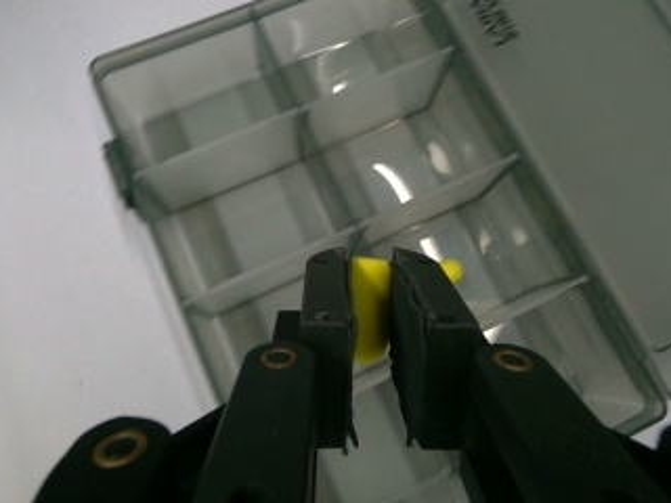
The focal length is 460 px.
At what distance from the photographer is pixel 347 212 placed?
7.75 inches

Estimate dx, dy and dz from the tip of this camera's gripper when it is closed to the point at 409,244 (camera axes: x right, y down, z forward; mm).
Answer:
(26, -10, 84)

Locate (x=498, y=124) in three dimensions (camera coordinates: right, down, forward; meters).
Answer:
(0.060, -0.047, 0.171)

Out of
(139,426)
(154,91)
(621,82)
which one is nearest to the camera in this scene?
(139,426)

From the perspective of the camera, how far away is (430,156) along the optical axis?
20.6 centimetres

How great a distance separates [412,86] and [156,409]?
0.543ft

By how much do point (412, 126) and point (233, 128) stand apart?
0.266ft

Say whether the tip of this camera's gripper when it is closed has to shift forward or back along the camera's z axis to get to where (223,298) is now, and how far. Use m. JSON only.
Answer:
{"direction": "forward", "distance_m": 0.053}

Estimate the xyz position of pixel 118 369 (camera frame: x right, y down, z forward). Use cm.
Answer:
(-8.8, 4.8, 18.2)

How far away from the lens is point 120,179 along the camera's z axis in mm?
162

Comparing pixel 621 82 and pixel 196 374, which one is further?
pixel 621 82

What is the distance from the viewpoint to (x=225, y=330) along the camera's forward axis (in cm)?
18.7

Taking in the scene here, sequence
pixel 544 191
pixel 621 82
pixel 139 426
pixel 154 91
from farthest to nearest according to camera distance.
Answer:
pixel 621 82, pixel 154 91, pixel 544 191, pixel 139 426

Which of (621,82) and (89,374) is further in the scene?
(621,82)

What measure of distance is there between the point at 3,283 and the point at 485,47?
0.766ft

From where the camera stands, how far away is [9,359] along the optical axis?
0.181 metres

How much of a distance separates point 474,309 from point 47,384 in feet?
0.582

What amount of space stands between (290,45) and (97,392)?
16.9 cm

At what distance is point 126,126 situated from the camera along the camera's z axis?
0.665 feet

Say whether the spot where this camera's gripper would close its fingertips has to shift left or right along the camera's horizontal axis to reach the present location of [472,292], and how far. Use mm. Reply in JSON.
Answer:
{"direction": "right", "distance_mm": 52}

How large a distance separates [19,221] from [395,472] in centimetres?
19.0

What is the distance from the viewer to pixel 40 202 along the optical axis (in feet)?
0.642

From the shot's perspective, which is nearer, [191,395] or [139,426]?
[139,426]

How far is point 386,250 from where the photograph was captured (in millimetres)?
194

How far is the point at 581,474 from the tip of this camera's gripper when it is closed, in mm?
71

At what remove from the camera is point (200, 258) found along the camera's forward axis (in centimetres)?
19.2

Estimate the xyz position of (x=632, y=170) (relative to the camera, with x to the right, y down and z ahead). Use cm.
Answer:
(13.2, -3.6, 20.6)
